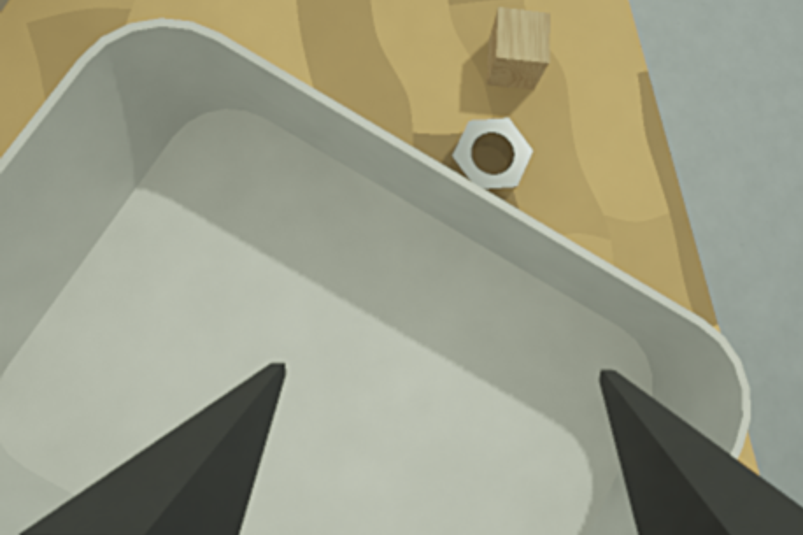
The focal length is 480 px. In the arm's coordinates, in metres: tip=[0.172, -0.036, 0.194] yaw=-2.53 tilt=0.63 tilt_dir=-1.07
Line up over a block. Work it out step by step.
Block: pixel (518, 48)
Going straight down, the gripper lands at: (419, 349)
Error right in the picture ≈ 0.047 m
Error up in the picture ≈ 0.164 m
Picture right, in the arm's axes = (cos(yaw), sin(yaw)) = (cos(-2.53), sin(-2.53)) = (-0.819, -0.574)
Picture up, in the arm's axes = (-sin(yaw), cos(yaw)) = (0.574, -0.819)
Move = error right × picture right + error up × picture up = 0.047 × (-0.819, -0.574) + 0.164 × (0.574, -0.819) = (0.056, -0.161) m
Goal = tip + move = (0.172, -0.036) + (0.056, -0.161) = (0.228, -0.197) m
Length of the move = √(0.056² + (-0.161)²) = 0.170 m
Lined up to begin with (within 0.02 m)? 0.170 ≥ 0.02, so no
